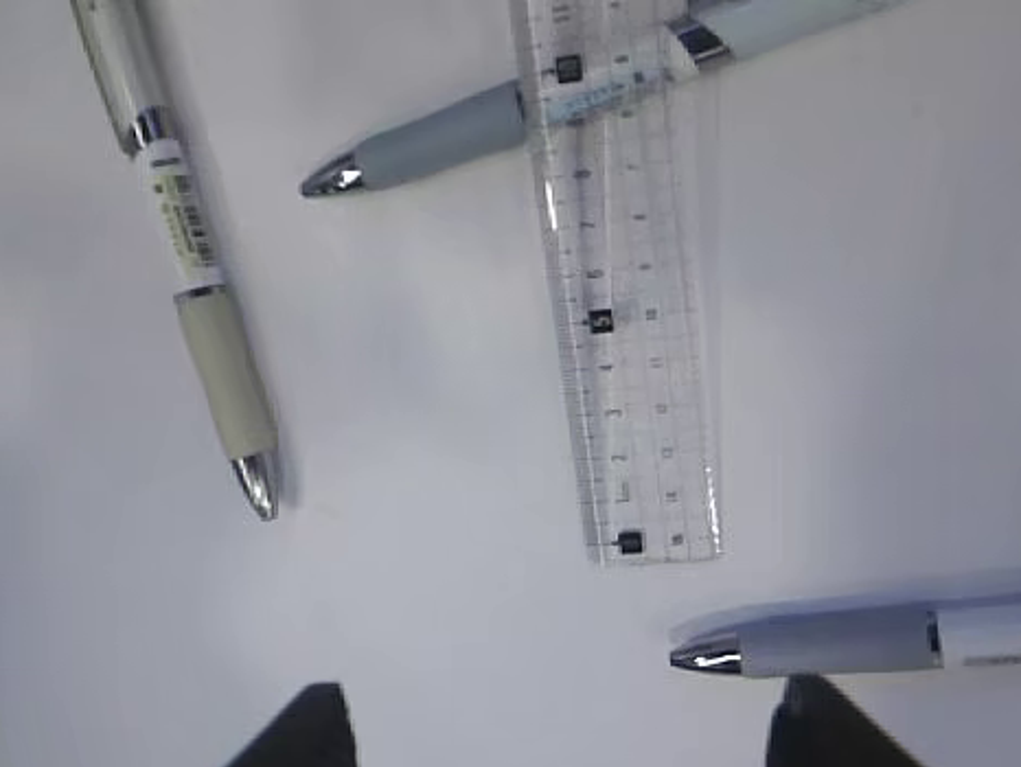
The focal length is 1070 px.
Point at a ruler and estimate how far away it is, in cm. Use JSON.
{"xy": [614, 224], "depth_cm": 22.4}
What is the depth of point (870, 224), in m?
0.214
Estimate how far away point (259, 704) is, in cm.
27.8
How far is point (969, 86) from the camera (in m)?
0.204
